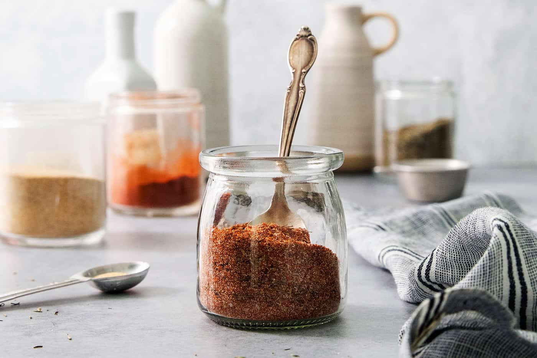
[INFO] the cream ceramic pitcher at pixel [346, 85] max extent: 14 centimetres
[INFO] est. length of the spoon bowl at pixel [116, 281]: 4 centimetres
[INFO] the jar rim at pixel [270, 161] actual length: 6 centimetres
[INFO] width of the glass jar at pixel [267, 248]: 6 centimetres
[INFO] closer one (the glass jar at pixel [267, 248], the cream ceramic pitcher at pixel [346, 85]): The glass jar
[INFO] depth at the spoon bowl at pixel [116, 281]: 51 centimetres
